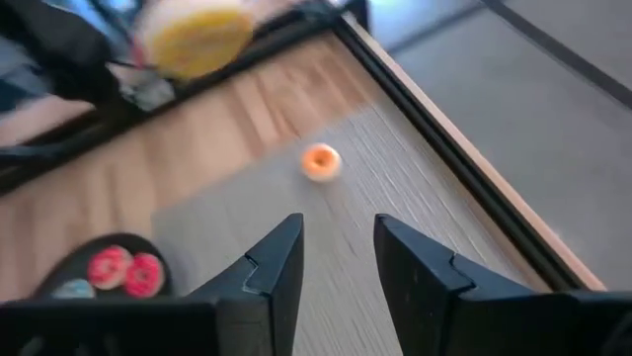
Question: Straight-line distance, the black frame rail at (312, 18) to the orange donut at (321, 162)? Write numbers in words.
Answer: twenty-seven centimetres

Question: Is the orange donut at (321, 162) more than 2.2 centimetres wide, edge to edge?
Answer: yep

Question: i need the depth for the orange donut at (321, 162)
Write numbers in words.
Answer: forty-one centimetres

